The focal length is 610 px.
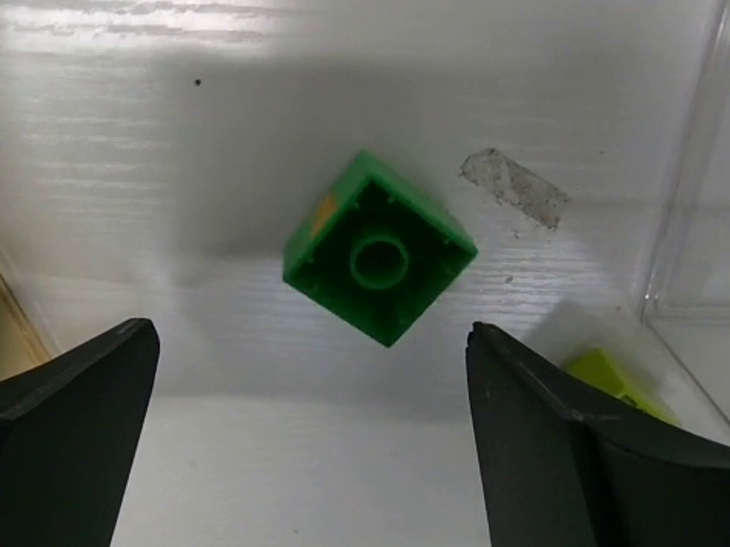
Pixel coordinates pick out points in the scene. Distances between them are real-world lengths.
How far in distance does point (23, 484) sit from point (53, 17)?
0.100 metres

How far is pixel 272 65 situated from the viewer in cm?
13.6

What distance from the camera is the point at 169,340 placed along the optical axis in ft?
0.553

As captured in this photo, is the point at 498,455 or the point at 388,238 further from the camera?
the point at 388,238

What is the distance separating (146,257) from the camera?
156 millimetres

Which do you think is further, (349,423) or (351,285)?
(349,423)

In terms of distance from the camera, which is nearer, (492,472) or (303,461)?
(492,472)

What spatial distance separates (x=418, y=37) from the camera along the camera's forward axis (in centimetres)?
13.6

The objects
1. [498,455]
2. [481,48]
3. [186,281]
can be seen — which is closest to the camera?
[498,455]

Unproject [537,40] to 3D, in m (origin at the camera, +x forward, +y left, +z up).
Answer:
(0.137, -0.039, 0.052)

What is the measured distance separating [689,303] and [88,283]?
0.165 m

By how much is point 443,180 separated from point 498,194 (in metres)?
0.015

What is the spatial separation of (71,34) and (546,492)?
0.132 m

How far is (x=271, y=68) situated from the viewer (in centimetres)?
13.7

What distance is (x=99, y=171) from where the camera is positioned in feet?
0.476

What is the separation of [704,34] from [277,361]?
133mm

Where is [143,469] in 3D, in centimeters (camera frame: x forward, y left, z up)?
(19.1, 7.2, -6.3)

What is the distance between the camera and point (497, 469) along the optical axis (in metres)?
0.119

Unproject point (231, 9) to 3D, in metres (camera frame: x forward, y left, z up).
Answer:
(0.130, 0.029, 0.058)

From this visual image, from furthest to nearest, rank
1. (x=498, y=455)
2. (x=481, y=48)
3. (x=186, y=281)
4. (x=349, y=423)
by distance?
1. (x=349, y=423)
2. (x=186, y=281)
3. (x=481, y=48)
4. (x=498, y=455)

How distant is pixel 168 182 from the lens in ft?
0.484

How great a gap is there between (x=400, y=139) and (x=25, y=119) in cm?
9.0

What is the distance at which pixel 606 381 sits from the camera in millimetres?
163
